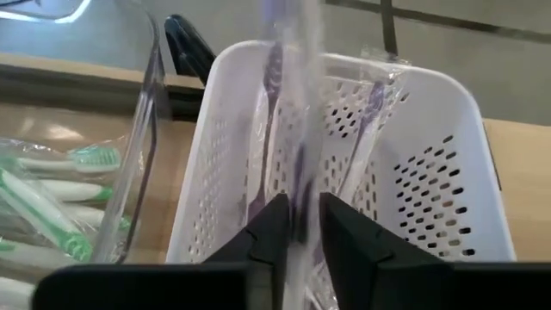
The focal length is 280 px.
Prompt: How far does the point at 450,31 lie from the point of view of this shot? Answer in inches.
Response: 60.2 in.

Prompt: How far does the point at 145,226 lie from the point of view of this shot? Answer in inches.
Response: 7.3 in.

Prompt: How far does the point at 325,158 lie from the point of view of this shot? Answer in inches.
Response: 8.6 in.

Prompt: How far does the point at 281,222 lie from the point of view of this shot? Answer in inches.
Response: 3.1 in.

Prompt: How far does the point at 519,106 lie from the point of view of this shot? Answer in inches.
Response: 54.1 in.

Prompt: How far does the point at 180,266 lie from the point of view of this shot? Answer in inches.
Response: 1.4 in.

